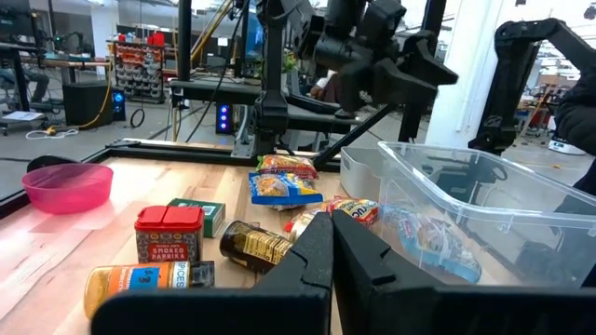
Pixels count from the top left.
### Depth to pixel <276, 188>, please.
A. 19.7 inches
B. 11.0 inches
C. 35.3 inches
A. 19.7 inches

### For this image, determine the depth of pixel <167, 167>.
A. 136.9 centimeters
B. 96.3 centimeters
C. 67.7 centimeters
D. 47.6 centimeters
C. 67.7 centimeters

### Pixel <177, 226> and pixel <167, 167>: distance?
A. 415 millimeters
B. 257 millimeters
A. 415 millimeters

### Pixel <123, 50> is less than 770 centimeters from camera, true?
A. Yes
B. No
A. Yes

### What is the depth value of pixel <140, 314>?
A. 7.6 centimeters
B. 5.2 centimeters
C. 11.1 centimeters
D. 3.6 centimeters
D. 3.6 centimeters

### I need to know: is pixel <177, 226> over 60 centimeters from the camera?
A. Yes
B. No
B. No

